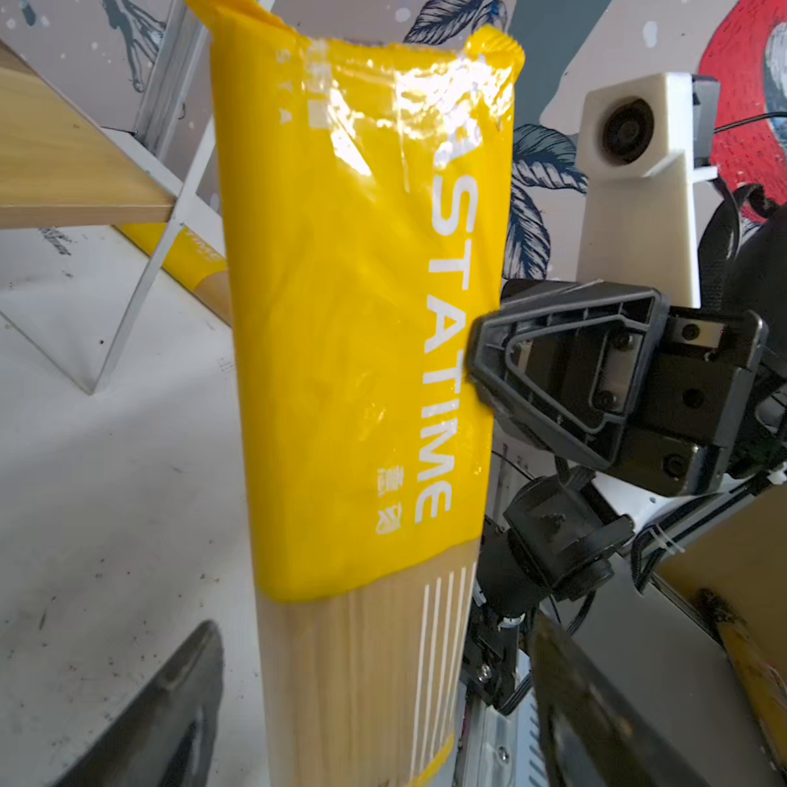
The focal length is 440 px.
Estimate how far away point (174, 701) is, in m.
0.072
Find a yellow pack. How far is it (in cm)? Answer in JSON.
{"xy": [361, 138], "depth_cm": 10.1}
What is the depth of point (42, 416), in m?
0.303
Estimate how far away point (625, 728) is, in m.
0.064
